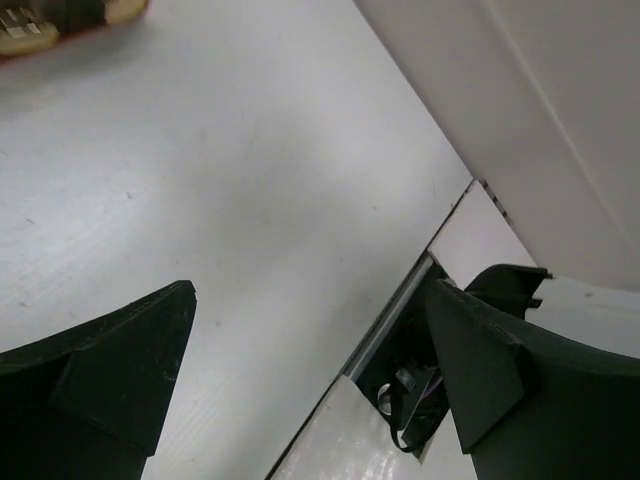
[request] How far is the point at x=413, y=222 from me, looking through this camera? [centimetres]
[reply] 49.8
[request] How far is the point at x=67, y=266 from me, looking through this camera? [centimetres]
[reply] 26.9
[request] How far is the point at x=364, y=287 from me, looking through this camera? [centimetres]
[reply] 42.2
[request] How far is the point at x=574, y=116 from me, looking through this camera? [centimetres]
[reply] 50.3
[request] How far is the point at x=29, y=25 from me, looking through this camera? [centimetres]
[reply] 26.4
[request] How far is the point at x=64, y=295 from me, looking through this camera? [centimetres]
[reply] 26.3
